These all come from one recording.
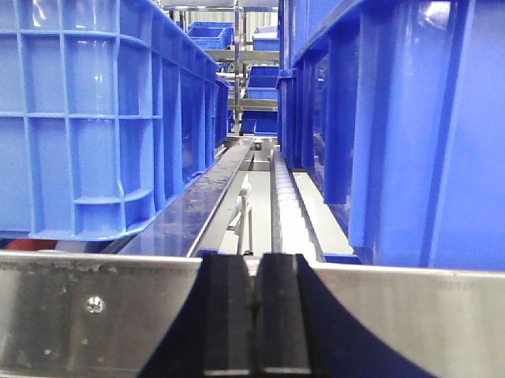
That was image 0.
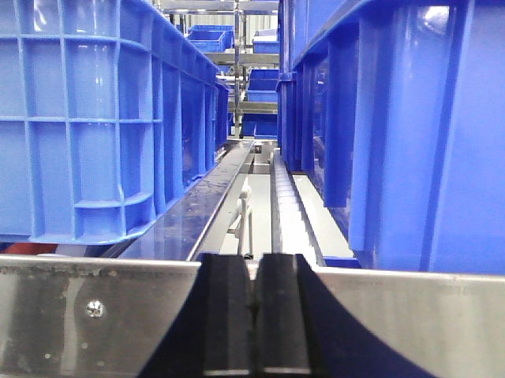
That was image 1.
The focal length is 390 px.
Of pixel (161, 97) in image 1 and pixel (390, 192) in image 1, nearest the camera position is pixel (390, 192) in image 1.
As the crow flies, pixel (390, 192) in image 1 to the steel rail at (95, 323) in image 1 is 17 cm.
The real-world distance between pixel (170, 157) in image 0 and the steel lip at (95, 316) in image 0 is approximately 18 cm.
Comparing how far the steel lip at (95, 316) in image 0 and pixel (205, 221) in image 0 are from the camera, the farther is pixel (205, 221) in image 0.
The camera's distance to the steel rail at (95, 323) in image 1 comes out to 21 cm.
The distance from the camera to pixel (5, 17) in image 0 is 23 cm.
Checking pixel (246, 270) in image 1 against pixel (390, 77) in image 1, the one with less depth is pixel (246, 270) in image 1.
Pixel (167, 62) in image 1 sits 33 cm from the camera.
